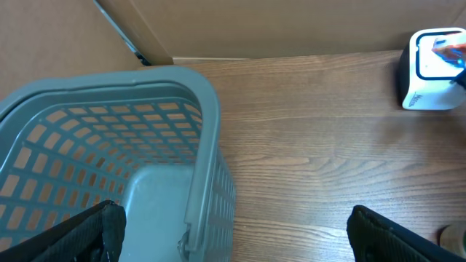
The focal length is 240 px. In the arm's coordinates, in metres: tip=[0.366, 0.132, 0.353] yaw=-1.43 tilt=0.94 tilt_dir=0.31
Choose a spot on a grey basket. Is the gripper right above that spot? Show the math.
Grey basket: at (104, 140)
Going straight down, the gripper lands at: (279, 242)
Offset right in the image ≈ -0.273 m
Offset up in the image ≈ 0.151 m
Image right, in the arm's axes = (cos(yaw), sin(yaw)) = (cos(-1.43), sin(-1.43)) = (0.140, -0.990)
Image up, in the arm's axes = (-sin(yaw), cos(yaw)) = (0.990, 0.140)
Move = offset right × image right + offset up × image up = -0.273 × (0.140, -0.990) + 0.151 × (0.990, 0.140) = (0.111, 0.291) m
New position = tip + move = (0.366, 0.132) + (0.111, 0.291) = (0.477, 0.423) m
Length of the move = √(0.111² + 0.291²) = 0.311 m
Lined up (within 0.02 m)? 0.311 ≥ 0.02, so no
